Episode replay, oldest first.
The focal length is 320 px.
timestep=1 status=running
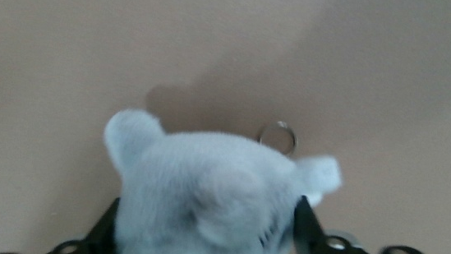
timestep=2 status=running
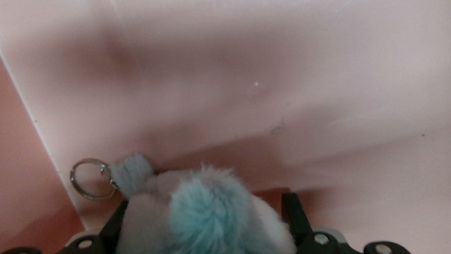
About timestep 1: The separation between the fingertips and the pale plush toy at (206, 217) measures 4 centimeters.
